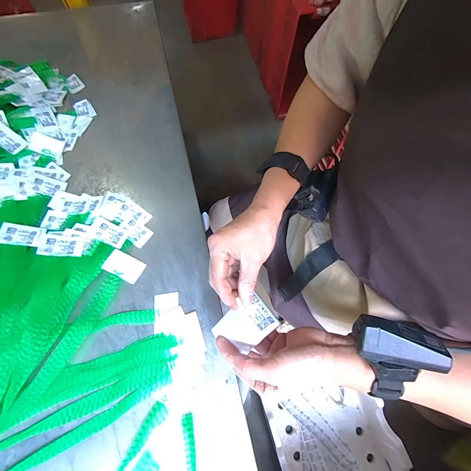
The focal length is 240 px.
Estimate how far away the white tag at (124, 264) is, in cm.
41.0
